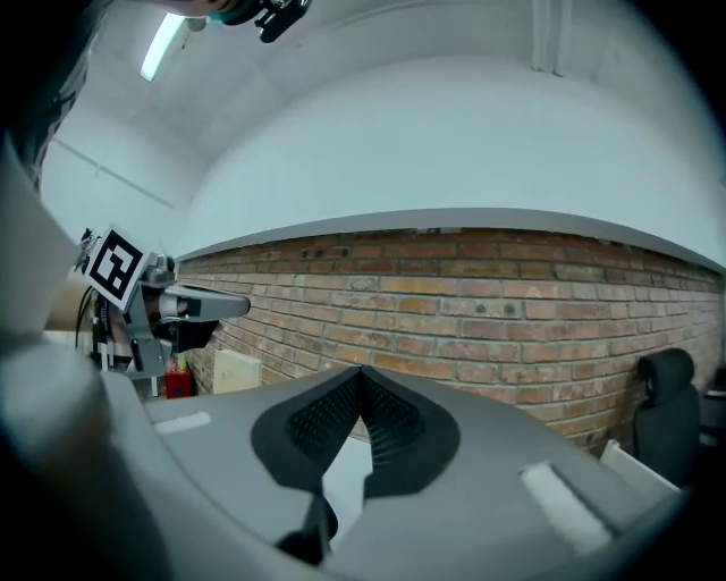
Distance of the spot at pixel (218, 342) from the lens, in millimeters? That's 823 millimeters.
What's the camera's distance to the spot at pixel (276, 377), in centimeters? 60.7 centimeters.
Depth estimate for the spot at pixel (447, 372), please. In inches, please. That's 16.1 inches.
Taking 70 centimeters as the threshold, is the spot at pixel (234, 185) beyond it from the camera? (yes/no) Yes.
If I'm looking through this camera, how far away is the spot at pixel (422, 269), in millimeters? Close to 506 millimeters.
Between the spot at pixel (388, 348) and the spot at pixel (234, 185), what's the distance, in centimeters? About 138.8 centimeters, straight-line.
